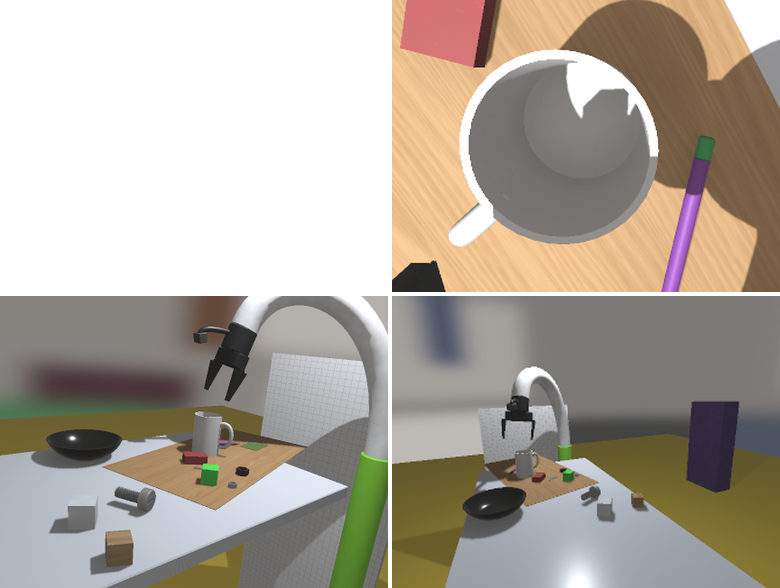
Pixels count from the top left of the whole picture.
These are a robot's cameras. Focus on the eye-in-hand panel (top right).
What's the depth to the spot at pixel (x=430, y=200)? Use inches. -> Depth: 11.4 in.
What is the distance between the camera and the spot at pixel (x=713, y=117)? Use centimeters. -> 27.1 cm or so.
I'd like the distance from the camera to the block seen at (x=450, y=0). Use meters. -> I'd estimate 0.252 m.
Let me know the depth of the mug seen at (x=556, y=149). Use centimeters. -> Somewhere near 27.6 cm.
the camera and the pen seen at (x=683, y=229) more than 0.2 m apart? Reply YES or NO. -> YES
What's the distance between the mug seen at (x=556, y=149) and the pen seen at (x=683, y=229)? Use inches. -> Approximately 3.4 in.
